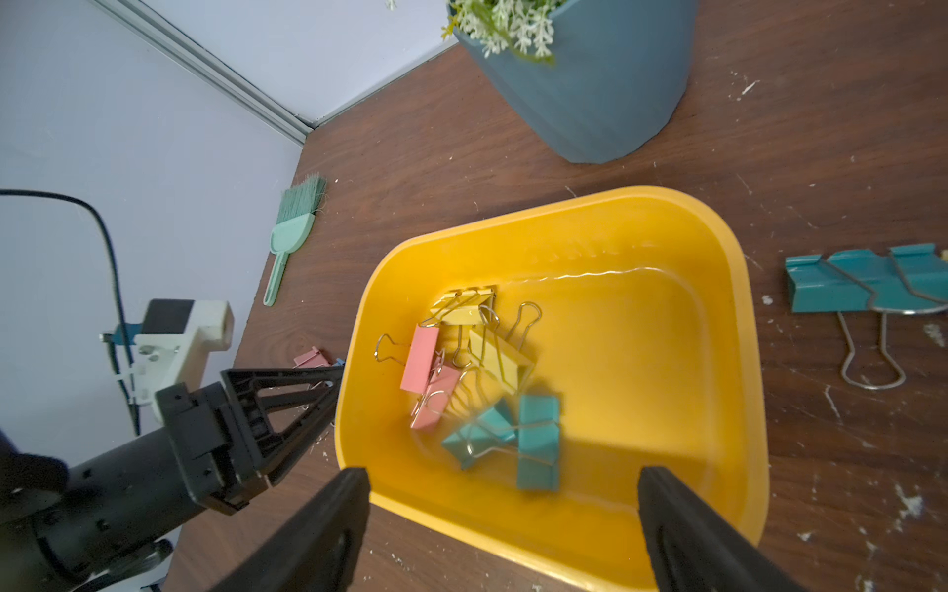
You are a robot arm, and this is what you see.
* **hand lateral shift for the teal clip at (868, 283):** 17 cm right
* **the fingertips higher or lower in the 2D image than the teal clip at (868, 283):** Lower
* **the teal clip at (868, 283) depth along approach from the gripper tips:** 7 cm
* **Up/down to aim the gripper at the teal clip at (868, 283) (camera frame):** Up
